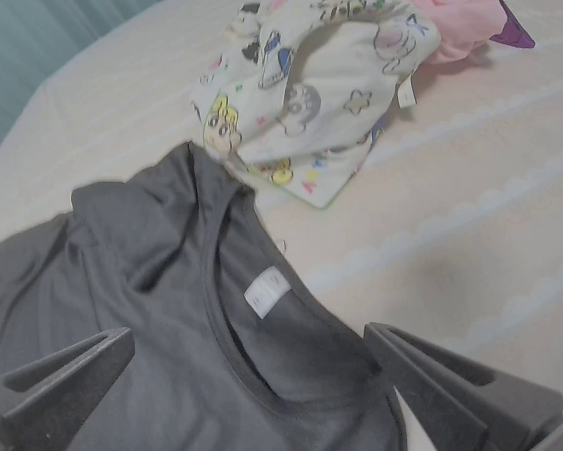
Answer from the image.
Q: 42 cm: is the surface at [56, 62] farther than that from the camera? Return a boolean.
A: True
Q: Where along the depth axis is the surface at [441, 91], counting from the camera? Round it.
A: About 22 cm.
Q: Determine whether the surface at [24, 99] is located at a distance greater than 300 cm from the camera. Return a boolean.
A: False
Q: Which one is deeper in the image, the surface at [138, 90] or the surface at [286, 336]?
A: The surface at [138, 90] is further away.
